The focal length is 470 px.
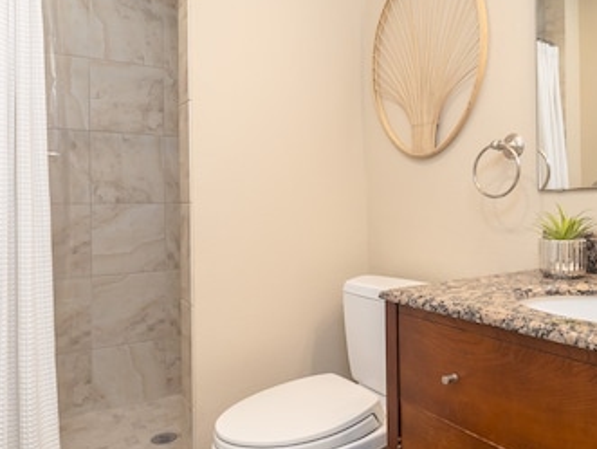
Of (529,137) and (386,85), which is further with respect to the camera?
(386,85)

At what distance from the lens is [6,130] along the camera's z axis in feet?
4.55

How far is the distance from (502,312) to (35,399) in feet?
4.18

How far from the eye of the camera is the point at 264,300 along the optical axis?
173 cm

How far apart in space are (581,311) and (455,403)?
0.38m

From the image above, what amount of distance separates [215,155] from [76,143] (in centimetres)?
101

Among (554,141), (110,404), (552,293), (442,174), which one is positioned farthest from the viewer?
(110,404)

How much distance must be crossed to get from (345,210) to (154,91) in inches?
48.3

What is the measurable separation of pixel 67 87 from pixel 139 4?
0.56m

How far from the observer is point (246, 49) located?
168cm

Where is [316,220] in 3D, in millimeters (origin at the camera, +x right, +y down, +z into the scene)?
(79, -18, 1854)

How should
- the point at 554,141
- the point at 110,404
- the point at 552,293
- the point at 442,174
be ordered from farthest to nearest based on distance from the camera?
the point at 110,404 → the point at 442,174 → the point at 554,141 → the point at 552,293

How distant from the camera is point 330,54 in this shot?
187 cm

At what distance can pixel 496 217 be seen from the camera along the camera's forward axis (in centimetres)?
143

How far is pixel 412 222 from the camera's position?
1747 mm

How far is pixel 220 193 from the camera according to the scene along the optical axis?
1.65 m

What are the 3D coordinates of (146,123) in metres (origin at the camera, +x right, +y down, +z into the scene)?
(-0.75, -0.52, 2.44)

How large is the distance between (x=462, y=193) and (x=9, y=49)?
1.44 metres

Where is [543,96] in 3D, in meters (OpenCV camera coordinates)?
(0.69, -0.36, 1.27)

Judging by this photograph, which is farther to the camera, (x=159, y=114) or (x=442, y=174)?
(x=159, y=114)

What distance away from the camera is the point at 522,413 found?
2.53 ft

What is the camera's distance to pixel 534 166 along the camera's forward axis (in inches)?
51.6

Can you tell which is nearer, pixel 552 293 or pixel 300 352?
pixel 552 293
